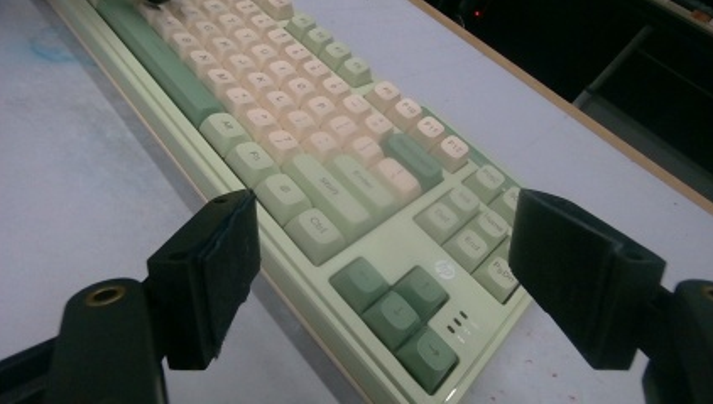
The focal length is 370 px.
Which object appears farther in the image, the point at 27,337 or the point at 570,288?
the point at 27,337

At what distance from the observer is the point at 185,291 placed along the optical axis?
0.214 feet

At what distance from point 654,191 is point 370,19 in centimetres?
33.4

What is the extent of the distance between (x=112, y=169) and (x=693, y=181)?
1785 mm

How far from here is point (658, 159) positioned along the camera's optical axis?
1.386m

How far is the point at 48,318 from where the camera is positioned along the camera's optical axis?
128 millimetres

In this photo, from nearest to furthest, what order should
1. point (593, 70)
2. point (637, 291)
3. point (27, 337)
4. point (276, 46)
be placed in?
point (637, 291)
point (27, 337)
point (276, 46)
point (593, 70)

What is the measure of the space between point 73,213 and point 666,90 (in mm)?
1710

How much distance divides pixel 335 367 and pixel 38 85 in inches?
8.34

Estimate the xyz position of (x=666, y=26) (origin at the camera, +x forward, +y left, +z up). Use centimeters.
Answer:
(91.5, -77.6, 44.0)

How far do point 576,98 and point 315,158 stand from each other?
1627 mm

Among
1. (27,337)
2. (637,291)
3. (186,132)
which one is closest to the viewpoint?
(637,291)

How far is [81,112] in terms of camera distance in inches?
7.55

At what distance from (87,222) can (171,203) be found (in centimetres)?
3.4

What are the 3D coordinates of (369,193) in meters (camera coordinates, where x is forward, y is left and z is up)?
(0.177, -0.006, 0.004)

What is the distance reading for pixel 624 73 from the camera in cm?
134.8

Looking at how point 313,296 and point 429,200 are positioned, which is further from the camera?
point 429,200

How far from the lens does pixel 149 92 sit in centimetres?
18.9

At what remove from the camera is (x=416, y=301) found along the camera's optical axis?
150 mm

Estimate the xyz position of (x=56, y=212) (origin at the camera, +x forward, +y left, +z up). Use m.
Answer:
(0.154, 0.127, -0.004)

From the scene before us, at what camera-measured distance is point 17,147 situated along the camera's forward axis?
0.548ft

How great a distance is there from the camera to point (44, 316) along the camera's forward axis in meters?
0.129

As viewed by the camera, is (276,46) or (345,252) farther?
(276,46)
